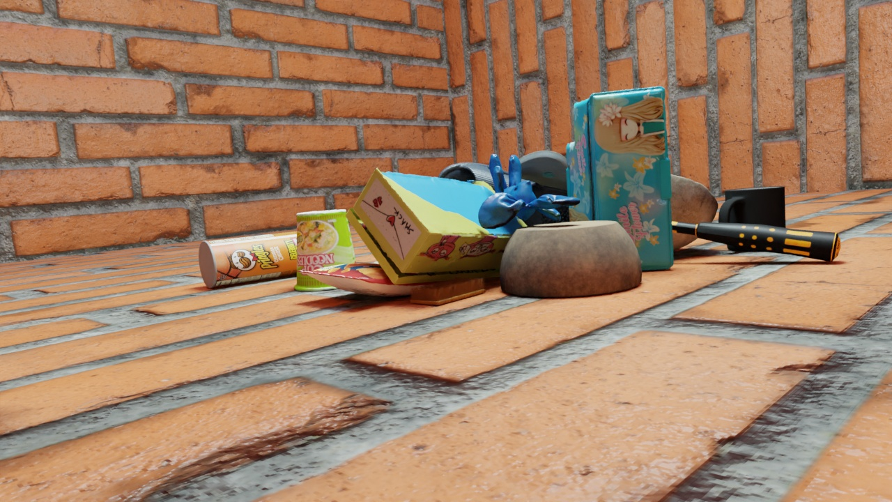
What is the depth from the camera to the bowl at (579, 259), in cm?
74.3
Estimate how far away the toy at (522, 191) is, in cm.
79.6
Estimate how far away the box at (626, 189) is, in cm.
83.5
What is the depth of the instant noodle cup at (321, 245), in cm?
91.6
